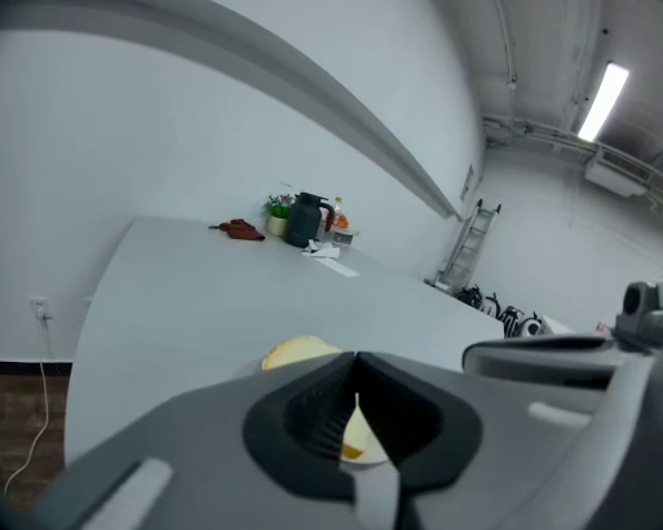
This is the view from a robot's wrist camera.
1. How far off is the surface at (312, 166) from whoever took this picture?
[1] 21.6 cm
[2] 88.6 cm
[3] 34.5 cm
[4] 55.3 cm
[2] 88.6 cm
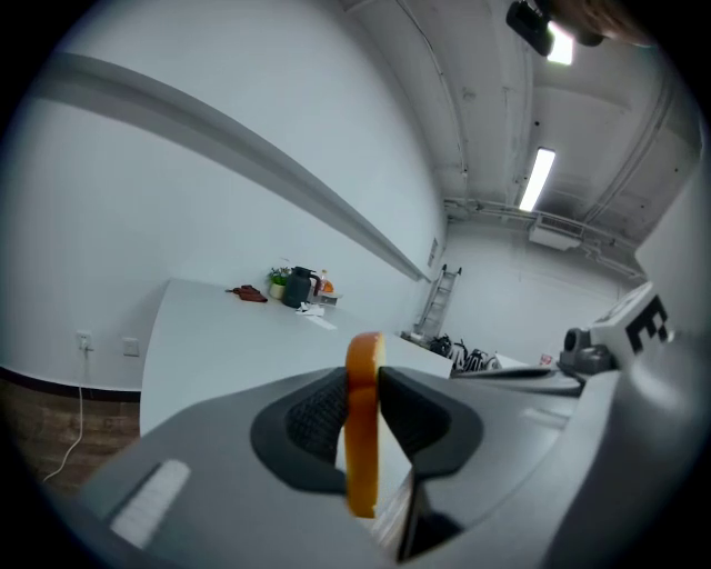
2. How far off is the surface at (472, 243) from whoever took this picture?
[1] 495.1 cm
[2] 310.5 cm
[2] 310.5 cm
